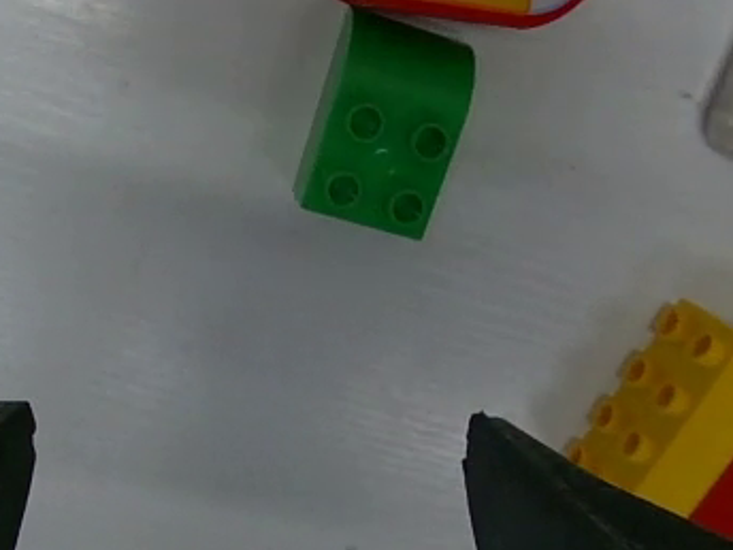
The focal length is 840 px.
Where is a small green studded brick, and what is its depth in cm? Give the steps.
Pixel: (401, 82)
Edge pixels: (357, 223), (418, 30)
Apparent size = √((418 − 357)² + (223 − 30)²) = 202 px
True size ≈ 4.7 cm
Depth = focal length × true size / apparent size = 840 × 4.7 / 202 = 19.5 cm
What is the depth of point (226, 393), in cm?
23.6
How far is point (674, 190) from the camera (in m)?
0.23
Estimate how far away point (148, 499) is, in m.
0.25
